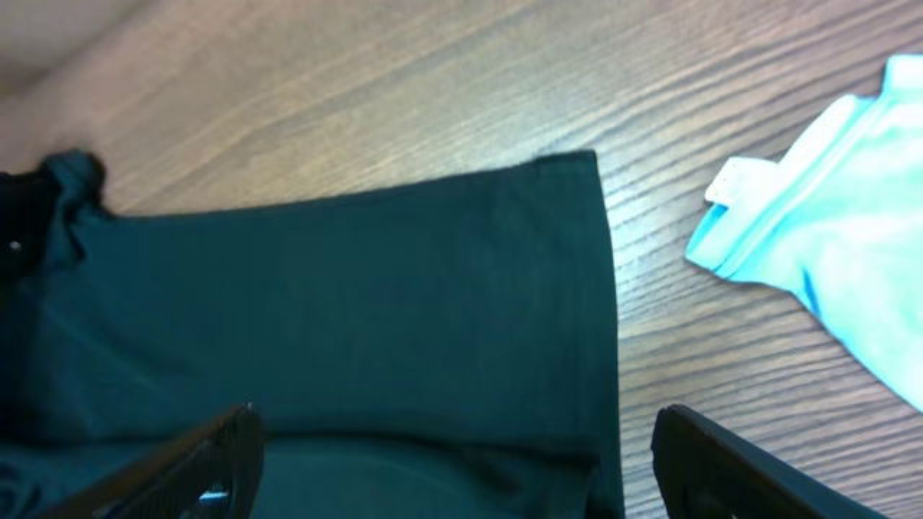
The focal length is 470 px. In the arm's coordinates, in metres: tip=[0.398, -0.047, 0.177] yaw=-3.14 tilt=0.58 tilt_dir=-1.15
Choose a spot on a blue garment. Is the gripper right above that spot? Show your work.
Blue garment: pixel (809, 229)
Spot straight below the gripper: (541, 348)
Offset right in the picture ≈ 0.124 m
Offset up in the picture ≈ 0.059 m
Picture right, in the arm's axes = (cos(yaw), sin(yaw)) = (cos(-3.14), sin(-3.14)) = (-1.000, -0.002)
Picture up, in the arm's axes = (-sin(yaw), cos(yaw)) = (0.002, -1.000)
Move = offset right * picture right + offset up * picture up = 0.124 * (-1.000, -0.002) + 0.059 * (0.002, -1.000) = (-0.124, -0.059) m
New position = tip + move = (0.398, -0.047) + (-0.124, -0.059) = (0.274, -0.106) m
Length of the move = sqrt((-0.124)^2 + (-0.059)^2) = 0.137 m
Lined up (within 0.02 m)? 0.137 >= 0.02, so no
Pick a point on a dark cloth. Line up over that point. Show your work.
Dark cloth: pixel (392, 312)
Spot straight below the gripper: (541, 348)
Offset right in the picture ≈ -0.094 m
Offset up in the picture ≈ 0.020 m
Picture right, in the arm's axes = (cos(yaw), sin(yaw)) = (cos(-3.14), sin(-3.14)) = (-1.000, -0.002)
Picture up, in the arm's axes = (-sin(yaw), cos(yaw)) = (0.002, -1.000)
Move = offset right * picture right + offset up * picture up = -0.094 * (-1.000, -0.002) + 0.020 * (0.002, -1.000) = (0.094, -0.020) m
New position = tip + move = (0.398, -0.047) + (0.094, -0.020) = (0.492, -0.067) m
Length of the move = sqrt(0.094^2 + (-0.020)^2) = 0.096 m
Lined up already (within 0.02 m)? 0.096 >= 0.02, so no
